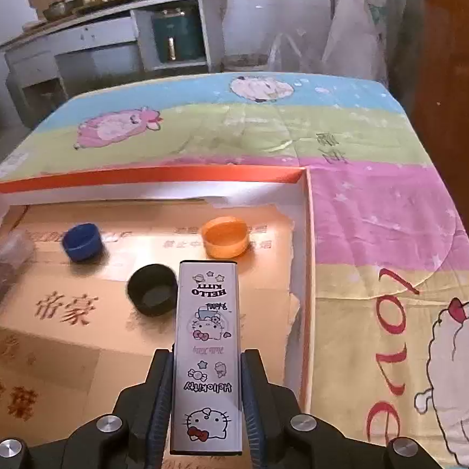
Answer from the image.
Does the white Hello Kitty box near (x=206, y=352) stretch wider than 0.4 inches? Answer yes or no.
yes
Camera distance of the white Hello Kitty box near (x=206, y=352), in inches? Leave out the unit.
4.7
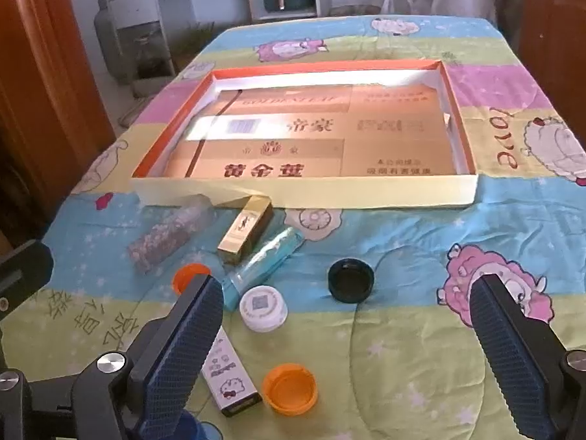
Does the black lid near (x=351, y=279) stretch wider than 3 inches? Answer yes or no.
no
Camera distance of the shallow cardboard tray near (x=305, y=193), in inches? Leave out the unit.
12.5
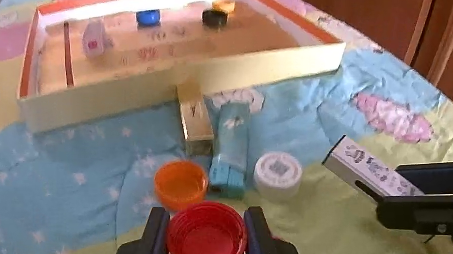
Camera distance of the orange cap near (x=181, y=185), in inches? Leave out the unit.
7.1
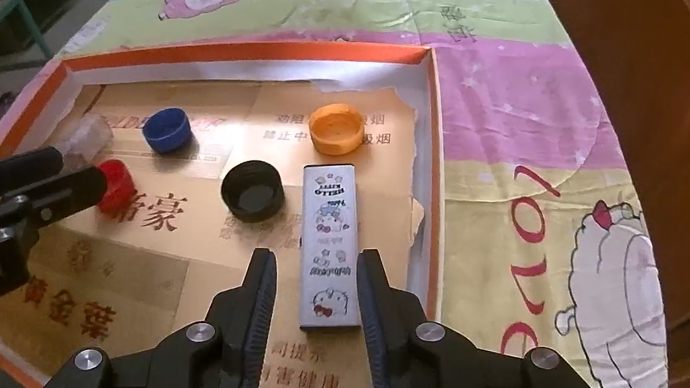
Camera distance of the blue cap near (x=167, y=129), in inches? Leave out the unit.
8.8
